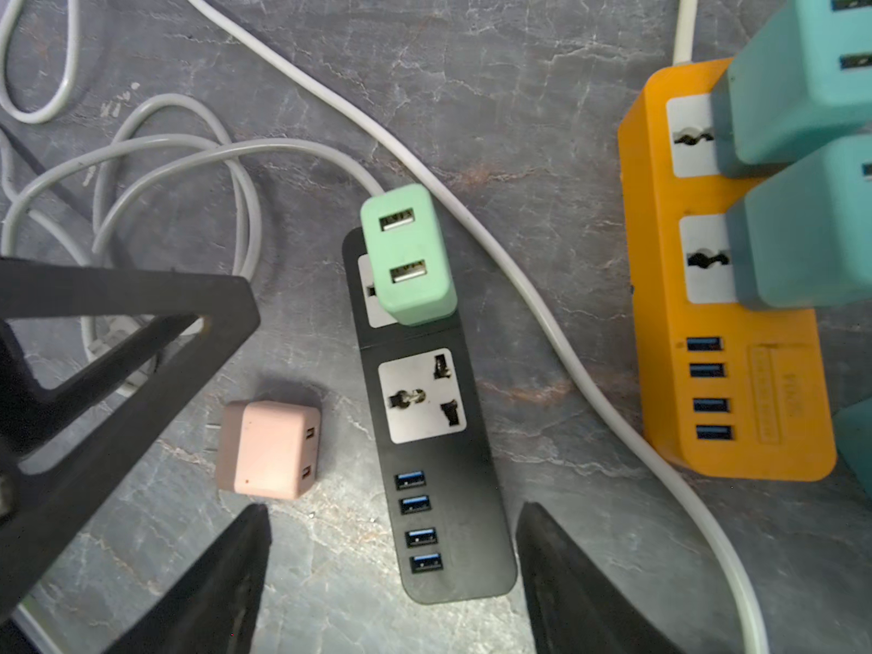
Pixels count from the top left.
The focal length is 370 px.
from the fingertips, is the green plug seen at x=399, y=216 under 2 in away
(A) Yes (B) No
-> (B)
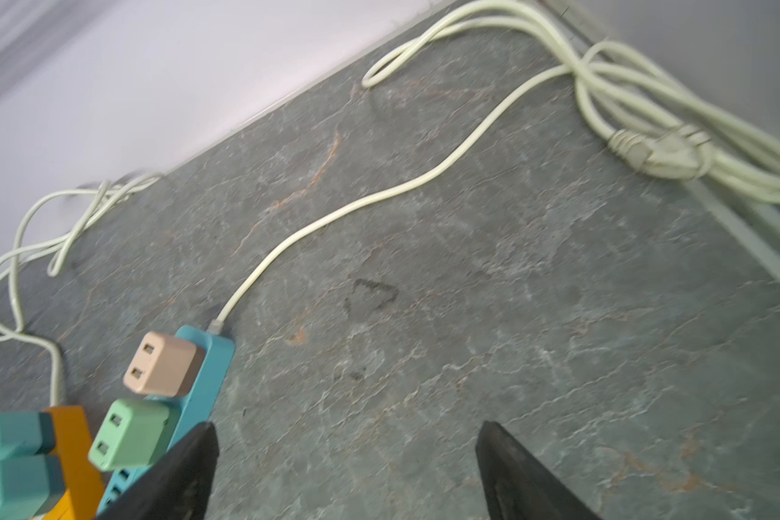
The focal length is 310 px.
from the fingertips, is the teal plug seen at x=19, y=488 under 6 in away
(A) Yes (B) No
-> (B)
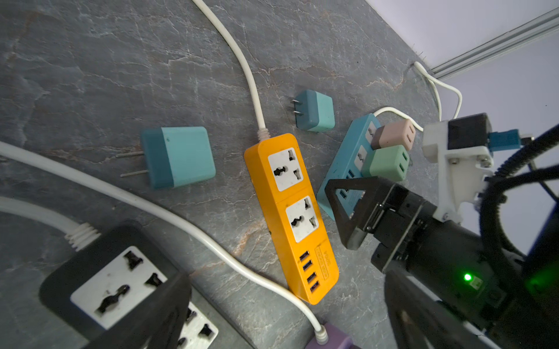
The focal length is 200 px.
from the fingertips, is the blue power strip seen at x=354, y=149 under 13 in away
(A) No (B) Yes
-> (B)
